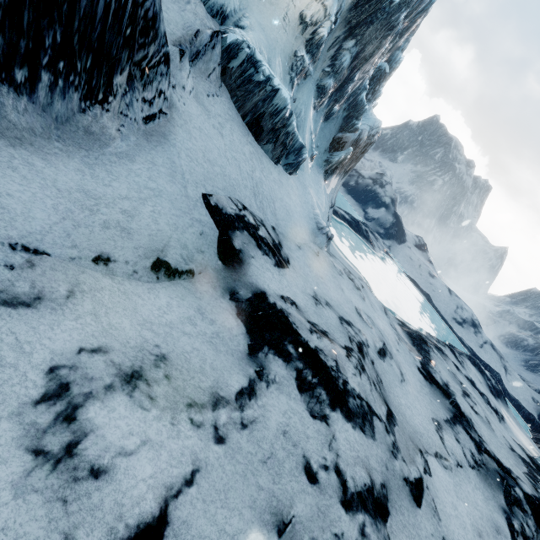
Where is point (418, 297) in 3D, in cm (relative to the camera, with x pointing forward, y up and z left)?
(2950, -300, -1627)

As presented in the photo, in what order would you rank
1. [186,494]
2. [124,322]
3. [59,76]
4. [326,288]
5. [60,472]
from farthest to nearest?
[326,288]
[59,76]
[124,322]
[186,494]
[60,472]

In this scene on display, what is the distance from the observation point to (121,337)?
2848mm

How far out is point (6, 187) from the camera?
8.98ft

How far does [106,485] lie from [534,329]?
8300 centimetres

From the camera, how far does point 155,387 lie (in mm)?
2719

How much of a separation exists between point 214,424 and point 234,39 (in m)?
8.22

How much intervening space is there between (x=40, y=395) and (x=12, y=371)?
28 centimetres

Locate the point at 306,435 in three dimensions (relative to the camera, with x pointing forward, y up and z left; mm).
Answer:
(3580, -2198, -487)

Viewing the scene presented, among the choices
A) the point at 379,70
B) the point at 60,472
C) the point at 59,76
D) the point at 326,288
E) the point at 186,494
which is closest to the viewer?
the point at 60,472

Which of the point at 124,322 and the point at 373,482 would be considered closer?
the point at 124,322

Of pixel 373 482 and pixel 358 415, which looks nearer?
pixel 373 482

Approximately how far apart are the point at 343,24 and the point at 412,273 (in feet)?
105

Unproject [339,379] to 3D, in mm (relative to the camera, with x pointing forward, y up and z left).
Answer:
(4660, -1886, -1201)

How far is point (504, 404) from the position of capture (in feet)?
66.4

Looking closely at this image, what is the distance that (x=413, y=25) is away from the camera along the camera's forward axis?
14516 millimetres

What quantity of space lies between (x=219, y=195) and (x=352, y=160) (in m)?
13.6

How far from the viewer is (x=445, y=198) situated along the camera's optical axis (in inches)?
3083

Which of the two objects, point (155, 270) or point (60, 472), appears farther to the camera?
point (155, 270)

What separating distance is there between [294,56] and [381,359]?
10695mm

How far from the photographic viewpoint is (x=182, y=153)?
4949mm

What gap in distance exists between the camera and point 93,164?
12.0 feet

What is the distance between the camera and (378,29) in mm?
11078
